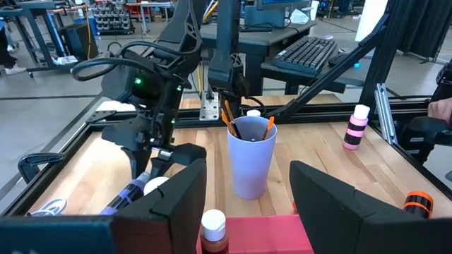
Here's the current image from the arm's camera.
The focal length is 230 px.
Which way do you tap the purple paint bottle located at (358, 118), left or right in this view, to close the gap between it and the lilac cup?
Left.
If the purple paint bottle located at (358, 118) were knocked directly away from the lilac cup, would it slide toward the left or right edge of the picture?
Right.
